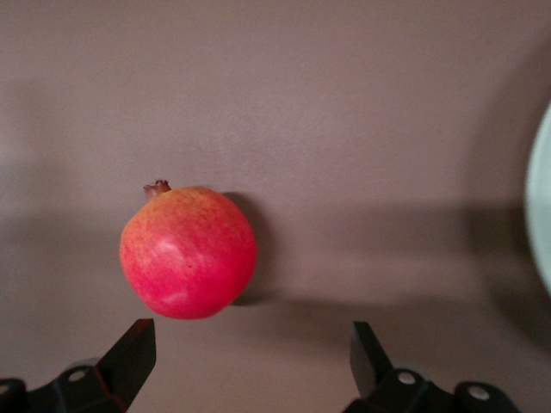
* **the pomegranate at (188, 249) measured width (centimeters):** 7.6
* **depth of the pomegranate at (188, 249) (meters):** 0.172
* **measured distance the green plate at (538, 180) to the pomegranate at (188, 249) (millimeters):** 187
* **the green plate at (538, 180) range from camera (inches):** 6.8
